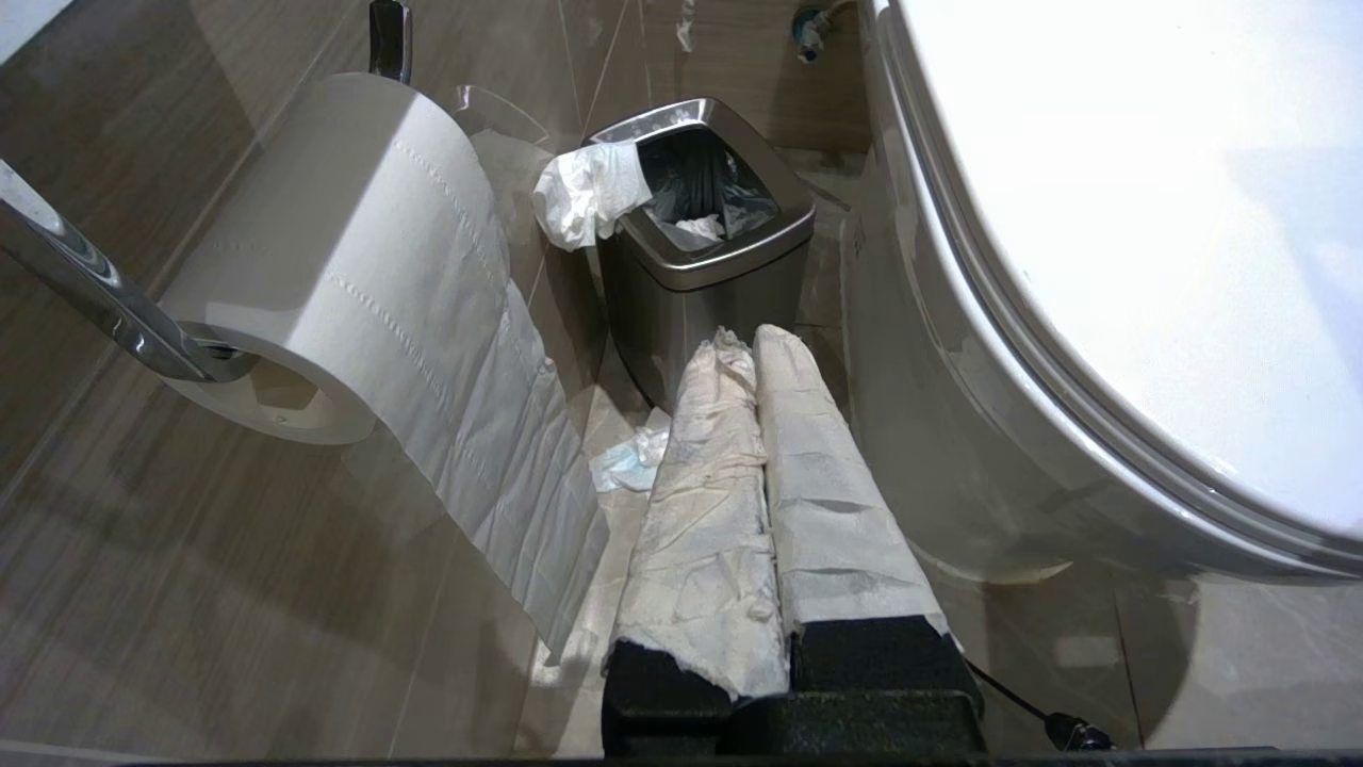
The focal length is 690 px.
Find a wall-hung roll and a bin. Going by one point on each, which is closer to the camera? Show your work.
Wall-hung roll: pixel (343, 278), depth ≈ 16.6 cm
Bin: pixel (688, 283), depth ≈ 61.9 cm
Compare the depths: 16.6 < 61.9
Closer: wall-hung roll
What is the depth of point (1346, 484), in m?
0.32
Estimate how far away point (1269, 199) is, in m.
0.41
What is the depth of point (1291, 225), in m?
0.39
